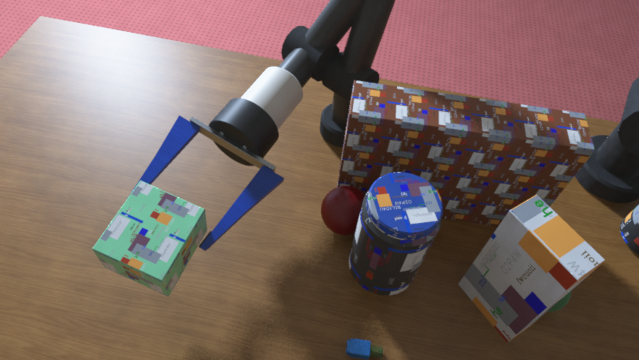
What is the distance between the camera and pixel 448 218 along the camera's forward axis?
0.699 m

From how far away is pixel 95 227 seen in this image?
2.141ft

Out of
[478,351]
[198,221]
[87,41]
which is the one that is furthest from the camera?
[87,41]

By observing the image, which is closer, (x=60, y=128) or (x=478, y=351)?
(x=478, y=351)

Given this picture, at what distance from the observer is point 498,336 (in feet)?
1.974

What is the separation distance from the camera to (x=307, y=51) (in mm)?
666

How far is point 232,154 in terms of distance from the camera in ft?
2.051

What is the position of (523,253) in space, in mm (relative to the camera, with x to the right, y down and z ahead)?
(213, 76, 506)

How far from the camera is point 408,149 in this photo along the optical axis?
1.950ft

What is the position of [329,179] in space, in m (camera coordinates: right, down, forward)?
(0.015, -0.001, 0.729)

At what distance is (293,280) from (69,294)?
10.80 inches

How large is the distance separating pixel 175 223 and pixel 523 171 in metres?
0.415

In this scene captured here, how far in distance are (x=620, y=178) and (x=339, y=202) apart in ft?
1.428

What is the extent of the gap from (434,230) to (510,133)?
14.8cm

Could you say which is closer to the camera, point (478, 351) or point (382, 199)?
point (382, 199)

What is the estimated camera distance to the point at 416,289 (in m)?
0.631

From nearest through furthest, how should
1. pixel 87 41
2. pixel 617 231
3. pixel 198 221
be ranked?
pixel 198 221 < pixel 617 231 < pixel 87 41

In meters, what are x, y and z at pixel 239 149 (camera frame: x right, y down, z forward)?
(-0.098, -0.037, 0.592)

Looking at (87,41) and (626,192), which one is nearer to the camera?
(626,192)

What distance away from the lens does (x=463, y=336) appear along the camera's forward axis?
23.55 inches

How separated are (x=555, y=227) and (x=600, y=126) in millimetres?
451

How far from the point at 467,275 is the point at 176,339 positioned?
36.3 cm

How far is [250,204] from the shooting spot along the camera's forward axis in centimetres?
56.5
